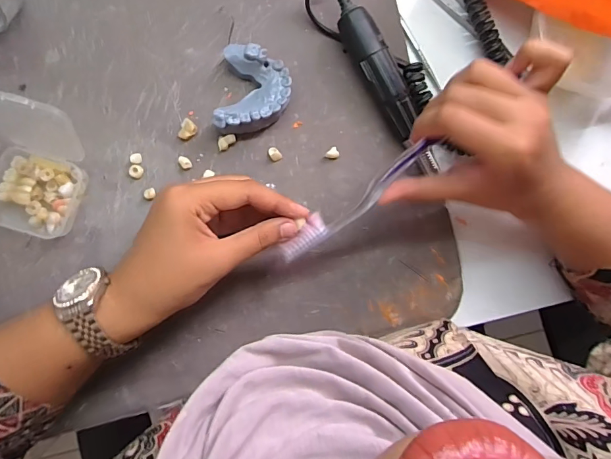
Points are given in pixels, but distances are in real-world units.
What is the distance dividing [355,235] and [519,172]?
5.06 inches

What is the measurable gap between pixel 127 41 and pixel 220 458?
0.954ft

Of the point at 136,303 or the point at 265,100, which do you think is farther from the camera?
the point at 265,100

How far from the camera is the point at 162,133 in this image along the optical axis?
312mm

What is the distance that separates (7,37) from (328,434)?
0.349 meters

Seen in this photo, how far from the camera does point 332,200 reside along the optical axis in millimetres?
325

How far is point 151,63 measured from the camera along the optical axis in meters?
0.310

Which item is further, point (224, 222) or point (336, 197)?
point (336, 197)

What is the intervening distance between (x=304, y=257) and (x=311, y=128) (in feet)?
0.337

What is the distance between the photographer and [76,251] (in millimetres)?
305

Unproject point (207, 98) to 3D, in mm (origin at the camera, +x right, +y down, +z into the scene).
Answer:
(-77, -103, 314)

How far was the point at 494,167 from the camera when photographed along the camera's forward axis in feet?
0.780

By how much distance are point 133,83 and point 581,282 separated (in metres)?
0.372

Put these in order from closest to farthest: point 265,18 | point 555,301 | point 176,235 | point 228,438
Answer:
point 228,438 < point 176,235 < point 265,18 < point 555,301

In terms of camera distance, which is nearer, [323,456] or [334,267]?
[323,456]

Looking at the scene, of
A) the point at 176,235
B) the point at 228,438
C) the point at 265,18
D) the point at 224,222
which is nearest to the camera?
the point at 228,438

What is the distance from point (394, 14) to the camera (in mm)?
328

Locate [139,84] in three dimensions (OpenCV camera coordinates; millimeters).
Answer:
(-128, -112, 310)

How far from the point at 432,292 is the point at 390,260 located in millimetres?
42

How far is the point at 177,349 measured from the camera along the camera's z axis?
1.032 ft

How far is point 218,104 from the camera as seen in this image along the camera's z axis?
0.315 meters

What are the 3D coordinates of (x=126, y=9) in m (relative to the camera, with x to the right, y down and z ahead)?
(-0.139, -0.170, 0.307)

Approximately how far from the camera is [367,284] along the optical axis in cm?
32.9
